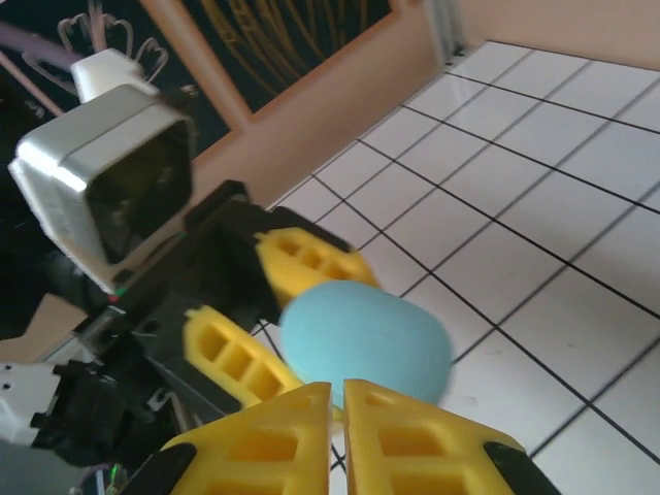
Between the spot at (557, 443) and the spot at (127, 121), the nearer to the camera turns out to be the spot at (127, 121).
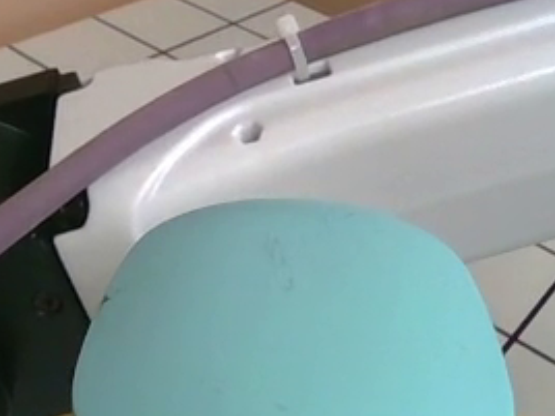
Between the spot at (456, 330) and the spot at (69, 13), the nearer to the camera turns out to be the spot at (456, 330).
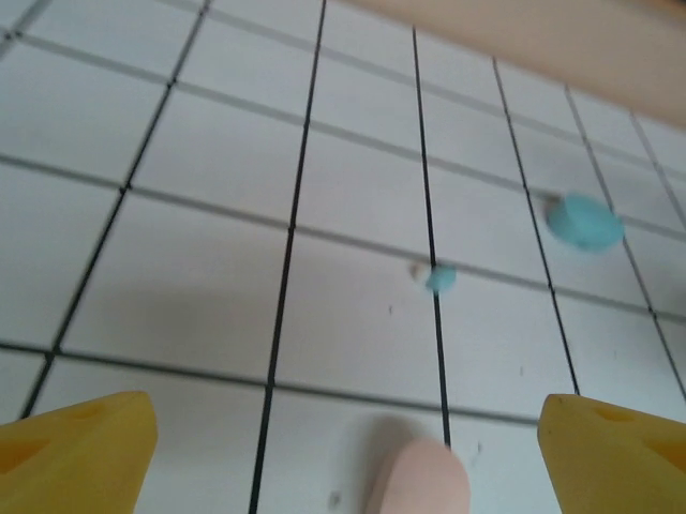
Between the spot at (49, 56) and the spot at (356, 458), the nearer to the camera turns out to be the spot at (356, 458).
